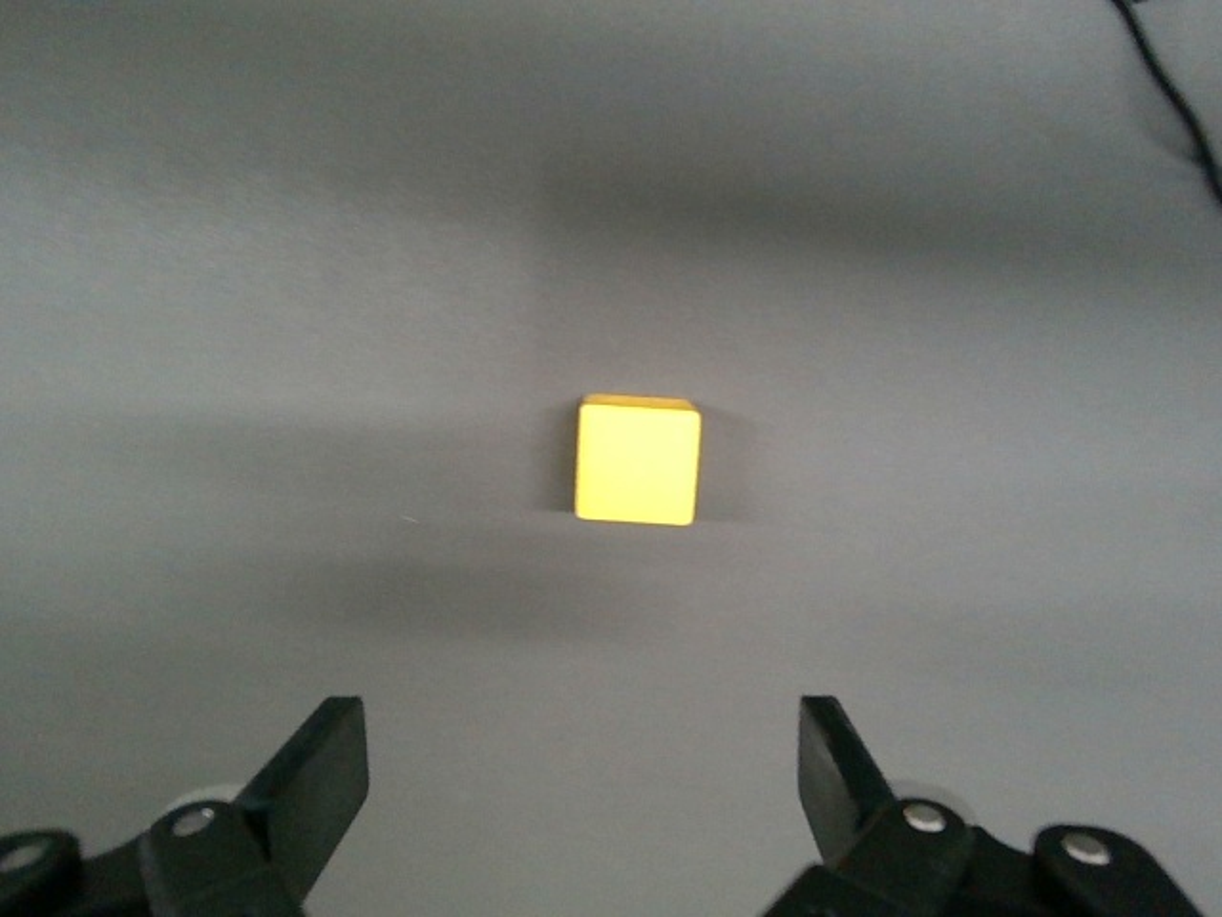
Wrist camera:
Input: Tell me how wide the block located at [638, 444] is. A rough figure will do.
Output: Approximately 0.05 metres.
